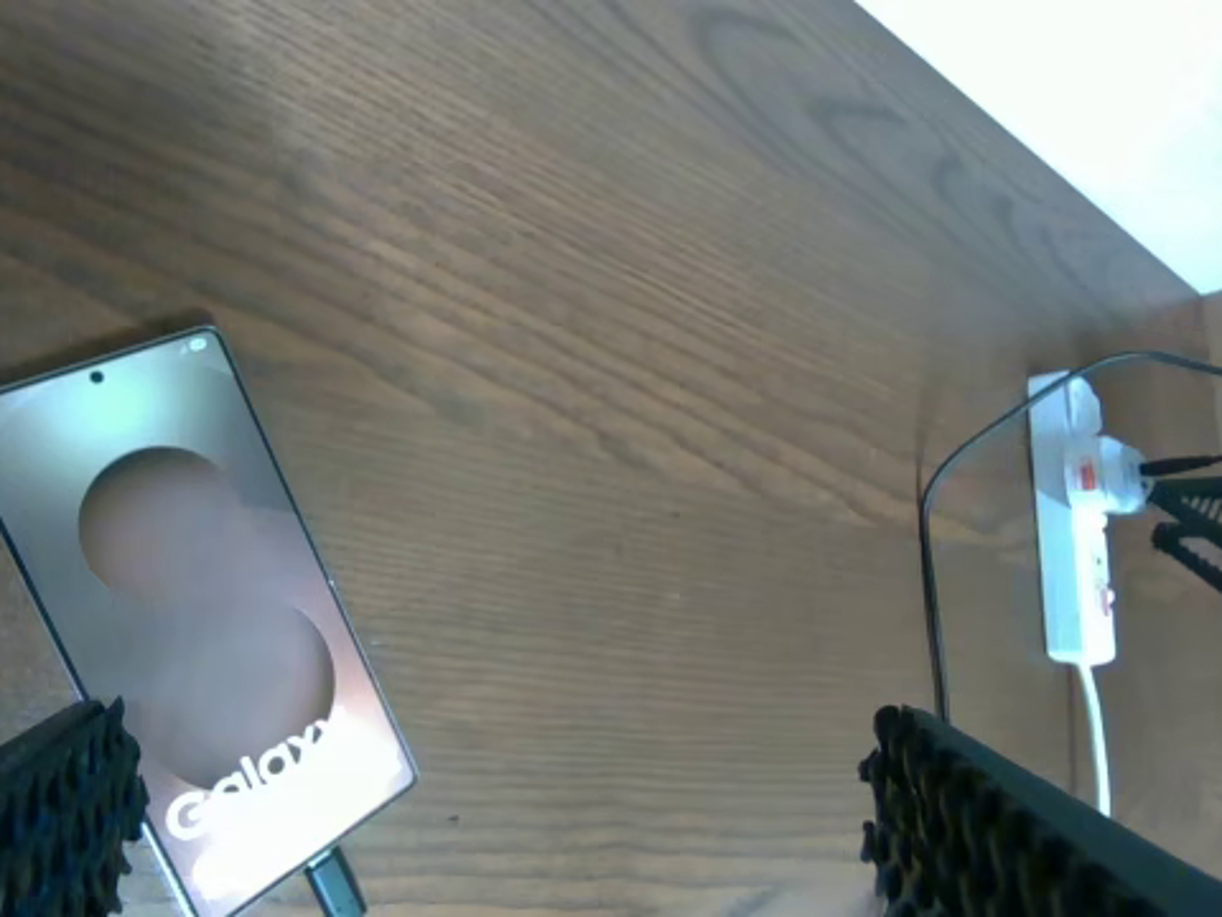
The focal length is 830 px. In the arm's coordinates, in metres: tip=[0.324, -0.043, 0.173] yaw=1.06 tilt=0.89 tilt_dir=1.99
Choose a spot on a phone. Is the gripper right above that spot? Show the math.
Phone: at (118, 454)
Where the gripper would land: (152, 685)
Error right in the picture ~ -0.015 m
Error up in the picture ~ 0.064 m
Picture right, in the arm's axes = (cos(yaw), sin(yaw)) = (cos(1.06), sin(1.06)) = (0.489, 0.872)
Picture up, in the arm's axes = (-sin(yaw), cos(yaw)) = (-0.872, 0.489)
Move = error right * picture right + error up * picture up = -0.015 * (0.489, 0.872) + 0.064 * (-0.872, 0.489) = (-0.063, 0.018) m
New position = tip + move = (0.324, -0.043) + (-0.063, 0.018) = (0.261, -0.025) m
Distance to move = sqrt((-0.063)**2 + 0.018**2) = 0.066 m
Lined up (within 0.02 m)? 0.066 >= 0.02, so no
